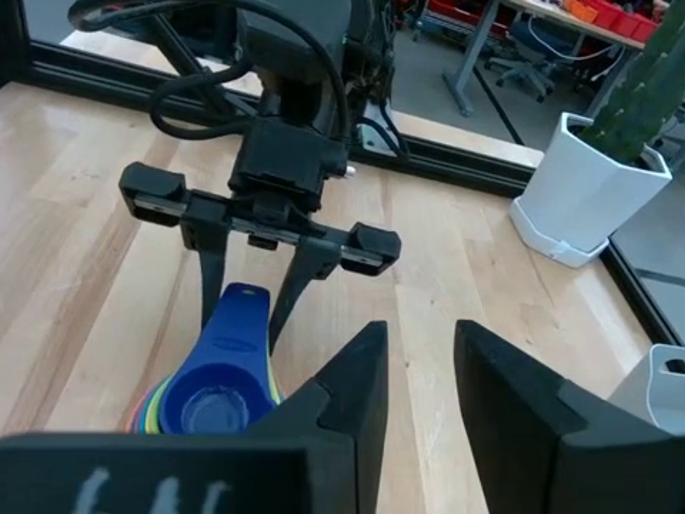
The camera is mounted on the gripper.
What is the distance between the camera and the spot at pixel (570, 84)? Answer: 386.2 cm.
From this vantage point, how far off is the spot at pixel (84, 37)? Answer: 61.4 cm.
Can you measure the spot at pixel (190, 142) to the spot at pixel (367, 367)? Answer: 48.8 cm.
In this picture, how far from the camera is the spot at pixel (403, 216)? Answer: 51.8 cm.
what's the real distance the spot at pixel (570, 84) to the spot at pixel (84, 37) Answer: 415.9 cm.
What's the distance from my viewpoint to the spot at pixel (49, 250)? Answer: 36.4 cm.
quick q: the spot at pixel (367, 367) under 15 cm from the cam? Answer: Yes.
